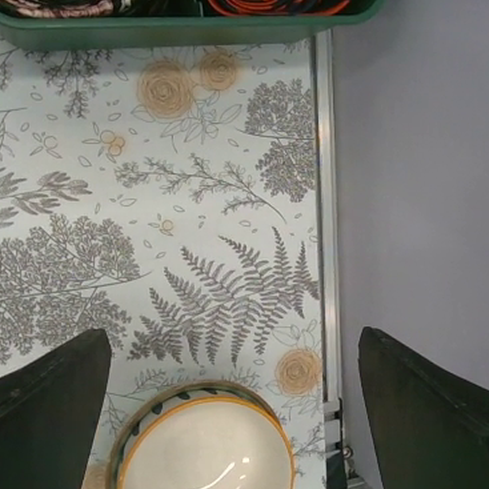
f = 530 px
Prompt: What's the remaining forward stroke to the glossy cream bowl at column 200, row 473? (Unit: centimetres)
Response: Close to 4.3 centimetres.

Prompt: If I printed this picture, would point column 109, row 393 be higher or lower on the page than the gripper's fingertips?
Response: In the picture, point column 109, row 393 appears lower than the gripper's fingertips.

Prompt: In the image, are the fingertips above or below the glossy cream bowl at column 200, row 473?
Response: In the image, the fingertips are above the glossy cream bowl at column 200, row 473.

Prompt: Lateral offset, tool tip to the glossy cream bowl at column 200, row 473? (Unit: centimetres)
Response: 2.4 centimetres to the left to line up with the glossy cream bowl at column 200, row 473.

